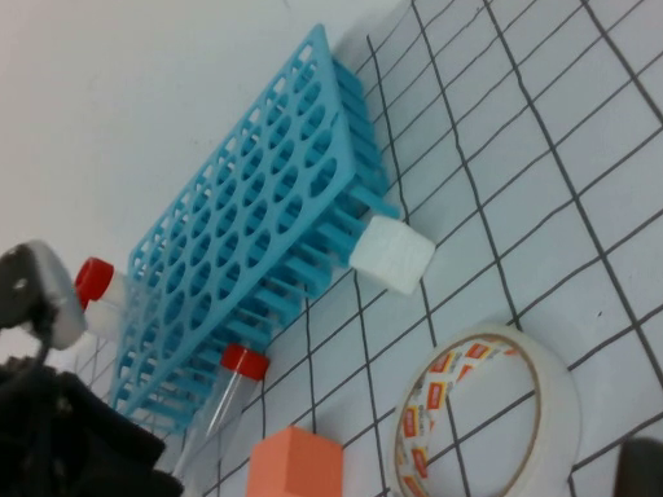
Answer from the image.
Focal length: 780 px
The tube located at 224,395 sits 18.8 inches from the camera.
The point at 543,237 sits 13.1 inches from the camera.
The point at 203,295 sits 18.6 inches from the camera.
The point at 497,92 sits 15.9 inches from the camera.
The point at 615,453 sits 10.2 inches from the camera.
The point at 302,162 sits 17.5 inches from the camera.
